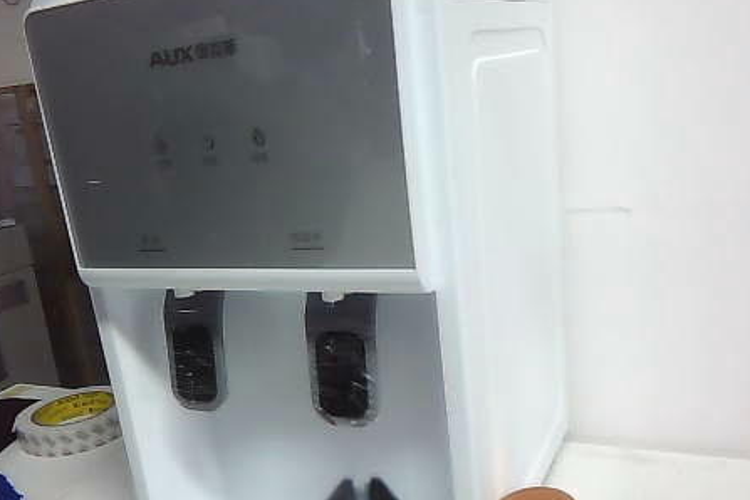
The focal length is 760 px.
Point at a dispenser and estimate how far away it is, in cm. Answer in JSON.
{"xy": [297, 111], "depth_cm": 36.6}
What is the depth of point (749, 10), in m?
0.507
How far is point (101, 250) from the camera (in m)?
0.452
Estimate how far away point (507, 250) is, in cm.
45.8
